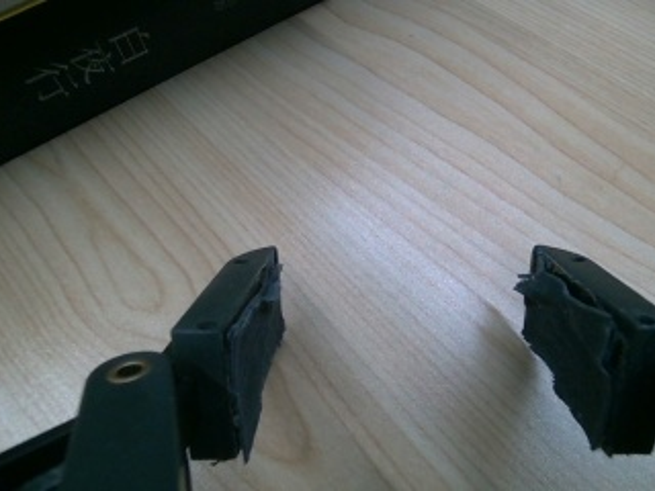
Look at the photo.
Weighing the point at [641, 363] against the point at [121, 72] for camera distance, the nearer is the point at [641, 363].
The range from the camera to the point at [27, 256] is 4.7 inches.
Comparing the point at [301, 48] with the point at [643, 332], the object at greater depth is the point at [301, 48].
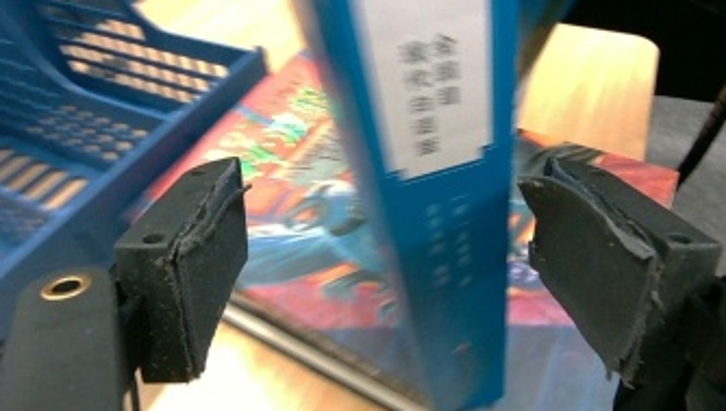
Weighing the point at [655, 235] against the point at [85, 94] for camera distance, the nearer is the point at [655, 235].
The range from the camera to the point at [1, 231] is 12.4 inches.
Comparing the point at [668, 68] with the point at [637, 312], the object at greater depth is the point at [668, 68].
